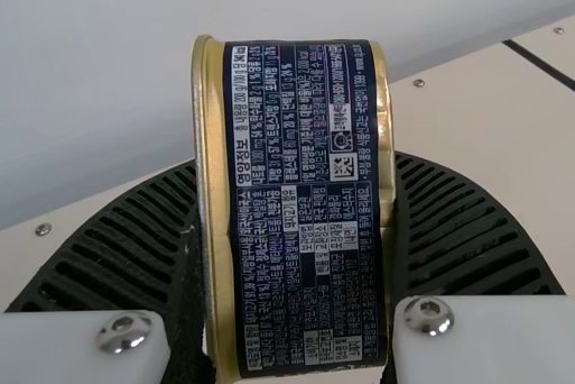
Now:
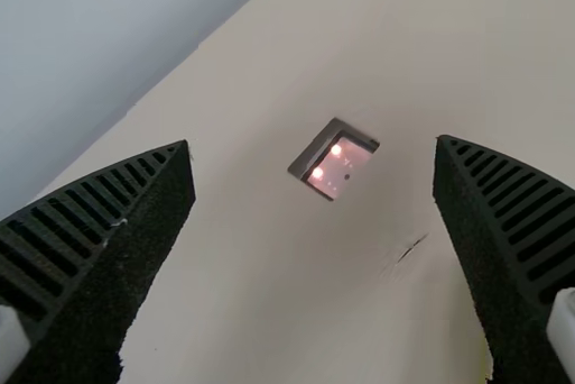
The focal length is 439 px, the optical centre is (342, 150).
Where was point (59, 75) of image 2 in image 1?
[145, 99]
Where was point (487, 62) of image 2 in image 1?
hidden
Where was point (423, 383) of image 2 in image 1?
out of view
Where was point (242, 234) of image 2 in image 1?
hidden
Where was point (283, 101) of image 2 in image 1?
hidden
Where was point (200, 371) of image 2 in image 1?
out of view
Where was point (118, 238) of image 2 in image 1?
on the gripper
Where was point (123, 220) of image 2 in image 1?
on the gripper
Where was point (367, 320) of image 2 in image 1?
out of view
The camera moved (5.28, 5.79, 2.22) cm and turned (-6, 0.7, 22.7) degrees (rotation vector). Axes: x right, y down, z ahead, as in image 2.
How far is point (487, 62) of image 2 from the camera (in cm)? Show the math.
Same point in image 1: hidden, so can't triangulate
Depth by eye ≈ 37.3 cm
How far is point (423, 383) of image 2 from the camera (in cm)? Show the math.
Same point in image 1: out of view, so can't triangulate
Depth by eye ≈ 25.7 cm
